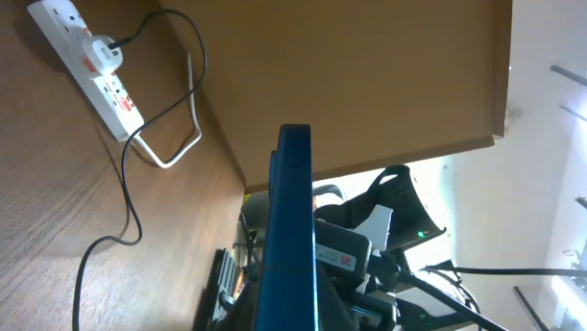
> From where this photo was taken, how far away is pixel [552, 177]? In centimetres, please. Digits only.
276
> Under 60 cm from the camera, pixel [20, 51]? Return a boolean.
true
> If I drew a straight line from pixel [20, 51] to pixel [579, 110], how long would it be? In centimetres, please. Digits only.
338
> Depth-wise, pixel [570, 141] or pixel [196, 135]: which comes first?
pixel [196, 135]
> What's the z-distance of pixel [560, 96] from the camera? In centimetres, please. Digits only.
245
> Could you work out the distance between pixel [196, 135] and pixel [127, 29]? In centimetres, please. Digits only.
27
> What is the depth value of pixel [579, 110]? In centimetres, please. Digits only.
246
